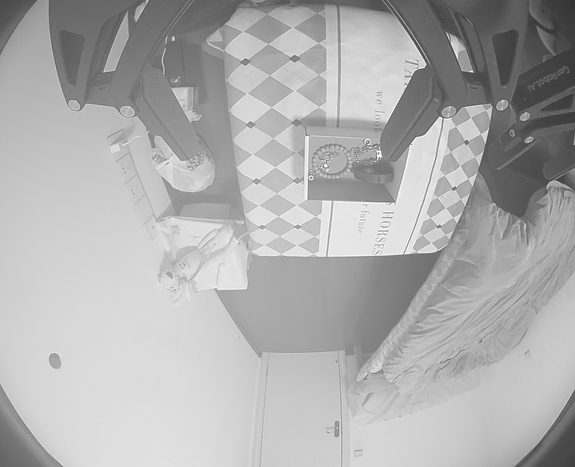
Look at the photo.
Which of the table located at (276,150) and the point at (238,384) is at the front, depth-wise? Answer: The table located at (276,150).
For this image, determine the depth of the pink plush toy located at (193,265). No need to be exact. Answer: 0.88 m.
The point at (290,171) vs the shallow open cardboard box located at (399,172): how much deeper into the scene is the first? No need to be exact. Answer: 0.07 m.
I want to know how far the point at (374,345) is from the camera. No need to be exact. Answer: 2.10 m.
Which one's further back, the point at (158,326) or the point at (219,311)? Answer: The point at (219,311).
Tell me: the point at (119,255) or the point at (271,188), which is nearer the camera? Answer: The point at (271,188).
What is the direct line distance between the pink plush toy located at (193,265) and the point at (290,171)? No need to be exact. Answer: 0.67 m.
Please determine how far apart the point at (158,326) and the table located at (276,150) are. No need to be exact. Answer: 0.82 m.
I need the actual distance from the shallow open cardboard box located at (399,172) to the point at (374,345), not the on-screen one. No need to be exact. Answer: 2.40 m.
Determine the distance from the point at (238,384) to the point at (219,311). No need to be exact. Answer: 0.74 m.
